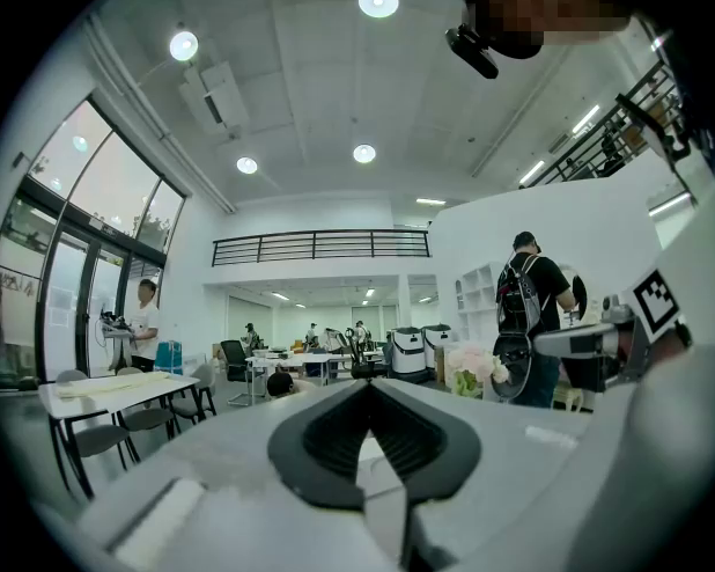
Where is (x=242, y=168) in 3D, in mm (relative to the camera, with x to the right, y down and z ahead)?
(-2752, -2805, 3316)

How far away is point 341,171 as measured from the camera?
457.4cm

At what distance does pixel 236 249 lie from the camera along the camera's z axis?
424.9cm

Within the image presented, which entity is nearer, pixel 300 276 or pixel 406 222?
pixel 300 276

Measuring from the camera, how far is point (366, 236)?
4358mm

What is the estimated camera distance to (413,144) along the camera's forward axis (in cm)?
384.9

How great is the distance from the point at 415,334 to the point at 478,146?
213.07 inches

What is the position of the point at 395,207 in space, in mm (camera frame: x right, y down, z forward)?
(1255, -2656, 5553)

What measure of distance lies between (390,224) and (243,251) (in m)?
4.050

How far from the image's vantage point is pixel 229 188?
427.7 centimetres

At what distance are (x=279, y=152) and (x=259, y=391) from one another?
18.494 ft

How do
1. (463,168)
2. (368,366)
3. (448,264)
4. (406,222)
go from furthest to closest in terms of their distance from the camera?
1. (406,222)
2. (463,168)
3. (448,264)
4. (368,366)

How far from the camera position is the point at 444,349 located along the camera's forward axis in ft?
8.644

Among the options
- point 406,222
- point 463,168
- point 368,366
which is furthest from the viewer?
point 406,222

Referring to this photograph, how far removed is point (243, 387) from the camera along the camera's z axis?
2718mm

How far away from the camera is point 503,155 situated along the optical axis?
3.525 metres

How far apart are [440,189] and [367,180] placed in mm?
2240

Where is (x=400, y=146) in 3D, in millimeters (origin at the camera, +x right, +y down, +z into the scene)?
(1138, -3806, 3949)

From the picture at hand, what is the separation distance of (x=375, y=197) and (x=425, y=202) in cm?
174.8

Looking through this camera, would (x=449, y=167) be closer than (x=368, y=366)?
No

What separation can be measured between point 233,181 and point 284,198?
1.894m

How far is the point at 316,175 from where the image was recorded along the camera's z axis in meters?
4.523

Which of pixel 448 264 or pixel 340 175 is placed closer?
pixel 448 264
